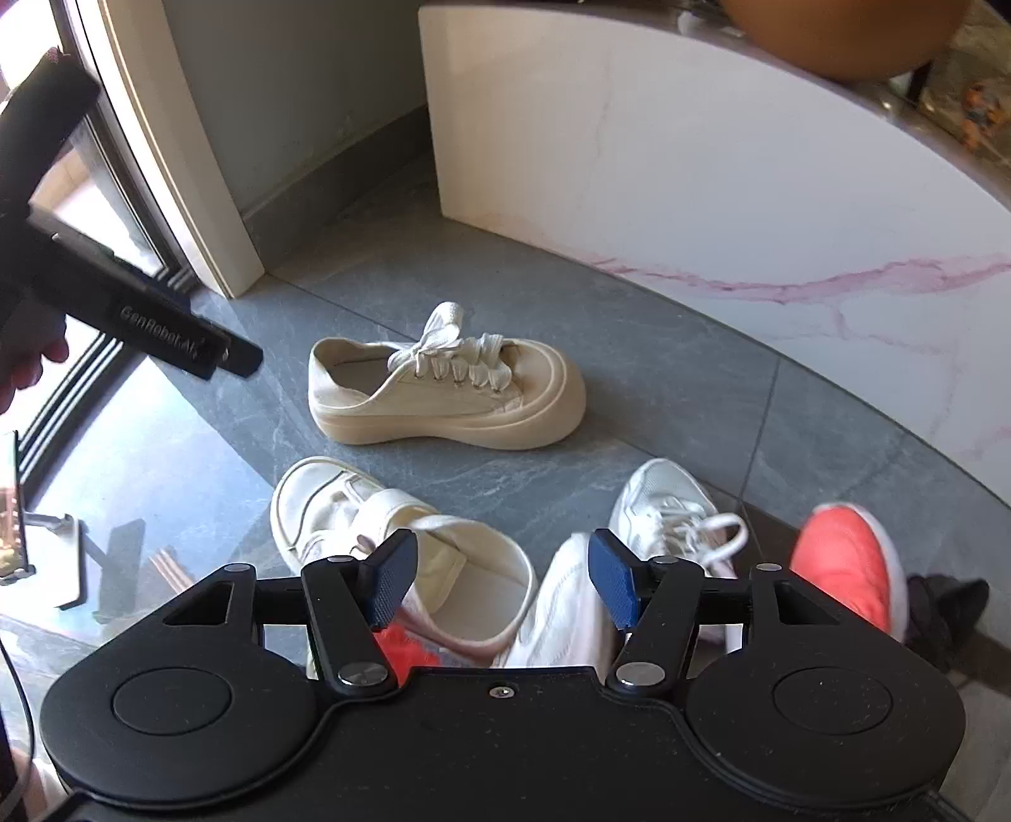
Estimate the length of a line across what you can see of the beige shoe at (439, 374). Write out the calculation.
Actual size ≈ 22.2 cm
Endpoints: (309, 370), (582, 379)
Apparent size = √((582 − 309)² + (379 − 370)²) = 273 px
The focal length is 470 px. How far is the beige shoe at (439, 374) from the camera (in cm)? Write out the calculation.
Distance = focal length × actual size / apparent size = 470 × 22.2 / 273 = 38.2 cm
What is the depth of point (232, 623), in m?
0.062
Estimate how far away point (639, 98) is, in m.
0.334
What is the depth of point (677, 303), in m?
0.477
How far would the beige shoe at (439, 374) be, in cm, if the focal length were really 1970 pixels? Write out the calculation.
Distance = focal length × actual size / apparent size = 1970 × 22.2 / 273 = 160.2 cm
